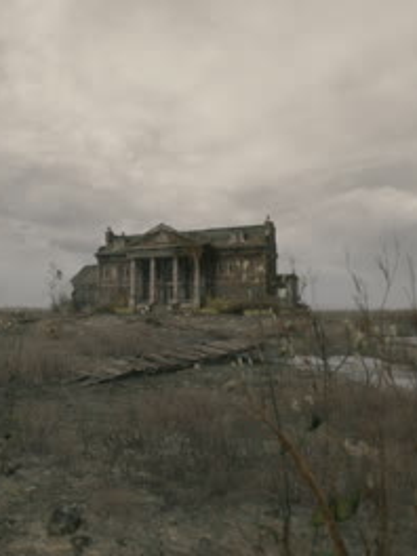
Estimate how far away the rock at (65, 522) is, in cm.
250.4
